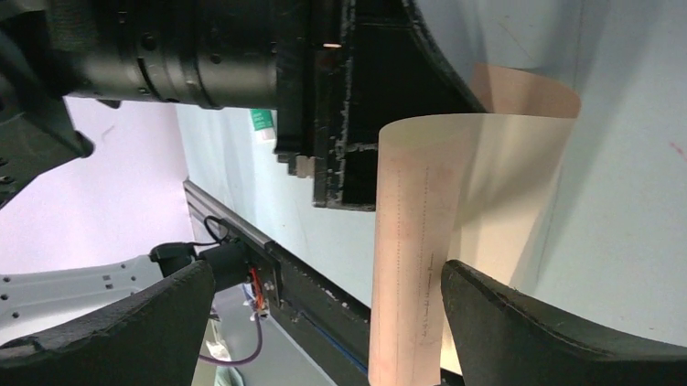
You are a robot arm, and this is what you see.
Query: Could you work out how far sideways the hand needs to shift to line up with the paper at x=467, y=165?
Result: 5.1 cm right
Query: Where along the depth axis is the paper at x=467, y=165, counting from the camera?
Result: approx. 14.0 cm
